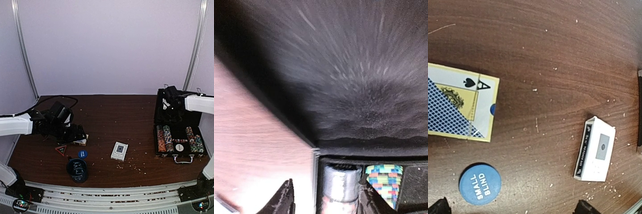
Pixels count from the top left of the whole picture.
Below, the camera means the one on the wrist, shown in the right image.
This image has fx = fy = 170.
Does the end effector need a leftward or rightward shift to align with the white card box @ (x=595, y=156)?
Right
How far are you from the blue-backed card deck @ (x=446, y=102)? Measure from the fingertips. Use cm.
Around 10.9 centimetres
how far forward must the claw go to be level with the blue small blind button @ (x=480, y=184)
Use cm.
Around 7.5 centimetres
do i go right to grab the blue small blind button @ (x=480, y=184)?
No
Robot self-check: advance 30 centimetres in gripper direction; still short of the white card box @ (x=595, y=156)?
No
